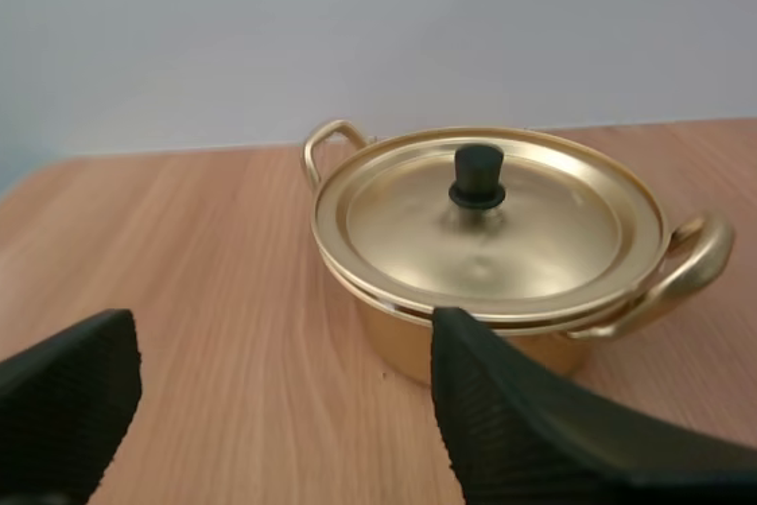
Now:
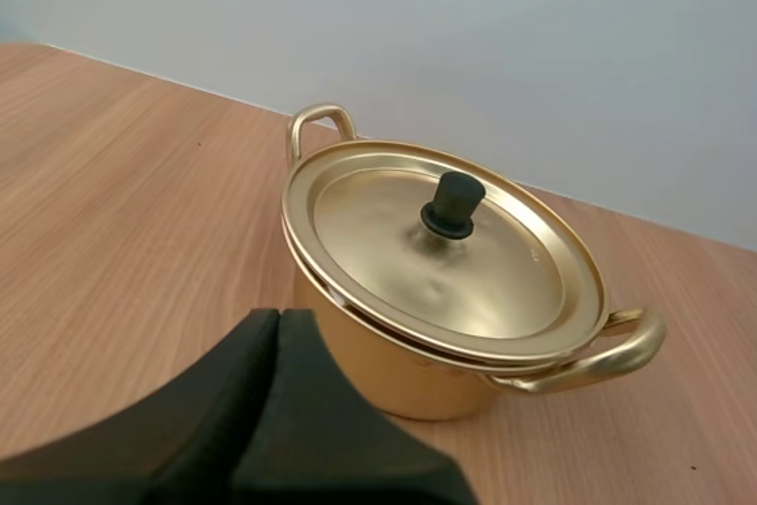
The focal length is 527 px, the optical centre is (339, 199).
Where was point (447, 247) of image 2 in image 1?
[484, 219]
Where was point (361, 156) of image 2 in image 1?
[376, 160]
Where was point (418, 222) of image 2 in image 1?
[449, 205]
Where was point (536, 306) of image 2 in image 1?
[592, 248]
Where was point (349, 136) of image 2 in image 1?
[362, 144]
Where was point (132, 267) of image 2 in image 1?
[204, 332]
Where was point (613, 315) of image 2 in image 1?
[676, 232]
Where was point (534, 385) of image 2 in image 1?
[612, 329]
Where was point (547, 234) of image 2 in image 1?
[586, 172]
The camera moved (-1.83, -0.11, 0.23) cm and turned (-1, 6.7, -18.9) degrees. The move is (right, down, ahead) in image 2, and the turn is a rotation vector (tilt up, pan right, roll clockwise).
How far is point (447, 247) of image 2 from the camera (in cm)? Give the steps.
Match in image 1: (484, 219)
Lens distortion: small
Corrected for the turn = (484, 219) rotated by (1, -6.7, 18.9) degrees = (408, 244)
Parallax in x = 408 − 447 = -39 px
Pixels from centre = 408 − 339 = 69 px
Depth = (focal length × move right − pixels from centre × move ahead) ÷ parallax = (527 × (-1.83) − 69 × 0.23) ÷ (-39) = (-964.41 − 15.87) ÷ (-39) = -980.28 ÷ (-39) = 25.1 cm
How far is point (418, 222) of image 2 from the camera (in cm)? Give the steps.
Match in image 1: (449, 205)
Lens distortion: small
Corrected for the turn = (449, 205) rotated by (1, -6.7, 18.9) degrees = (381, 221)
Parallax in x = 381 − 418 = -37 px
Pixels from centre = 381 − 339 = 42 px
Depth = (focal length × move right − pixels from centre × move ahead) ÷ parallax = (527 × (-1.83) − 42 × 0.23) ÷ (-37) = (-964.41 − 9.66) ÷ (-37) = -974.07 ÷ (-37) = 26.3 cm
